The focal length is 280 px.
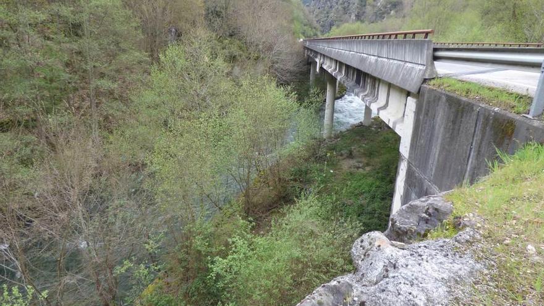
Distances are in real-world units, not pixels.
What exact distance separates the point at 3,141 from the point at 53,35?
680cm

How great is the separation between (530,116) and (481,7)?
28.0 metres

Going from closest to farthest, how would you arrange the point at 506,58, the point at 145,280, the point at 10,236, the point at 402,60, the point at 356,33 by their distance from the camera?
1. the point at 506,58
2. the point at 402,60
3. the point at 10,236
4. the point at 145,280
5. the point at 356,33

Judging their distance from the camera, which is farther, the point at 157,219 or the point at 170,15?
the point at 170,15

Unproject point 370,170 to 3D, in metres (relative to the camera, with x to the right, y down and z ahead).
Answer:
(5.91, 1.04, 16.92)

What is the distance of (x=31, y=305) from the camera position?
328 inches

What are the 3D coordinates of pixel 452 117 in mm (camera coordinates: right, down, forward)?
(2864, -570, 4488)

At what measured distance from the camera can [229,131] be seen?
13.7 metres

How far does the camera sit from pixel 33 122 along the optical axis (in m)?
14.5

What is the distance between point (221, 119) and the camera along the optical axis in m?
15.0

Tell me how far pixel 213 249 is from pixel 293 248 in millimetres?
3381

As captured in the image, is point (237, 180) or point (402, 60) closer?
point (402, 60)

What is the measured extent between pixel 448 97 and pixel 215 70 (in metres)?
17.2

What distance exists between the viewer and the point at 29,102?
14008mm

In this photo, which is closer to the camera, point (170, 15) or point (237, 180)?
point (237, 180)

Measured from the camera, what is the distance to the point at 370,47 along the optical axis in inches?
388

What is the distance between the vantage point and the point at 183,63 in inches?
753

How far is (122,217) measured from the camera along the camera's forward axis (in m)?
10.7

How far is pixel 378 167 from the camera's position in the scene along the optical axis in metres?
16.7

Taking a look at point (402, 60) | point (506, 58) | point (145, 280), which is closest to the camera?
point (506, 58)

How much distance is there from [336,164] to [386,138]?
5.81 meters

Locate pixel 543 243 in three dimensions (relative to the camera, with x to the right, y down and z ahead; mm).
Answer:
(2184, 732, 2275)

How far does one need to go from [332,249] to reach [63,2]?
18.9m
